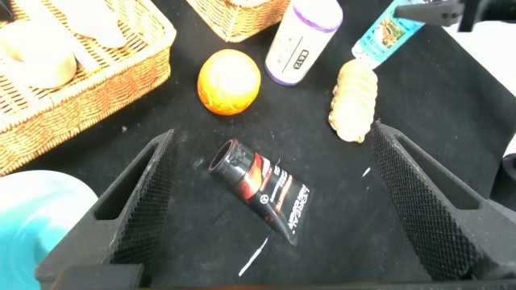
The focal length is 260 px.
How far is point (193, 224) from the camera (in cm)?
26.9
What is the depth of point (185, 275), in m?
0.248
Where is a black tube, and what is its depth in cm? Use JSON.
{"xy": [262, 191], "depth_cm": 27.3}
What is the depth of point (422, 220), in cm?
8.5
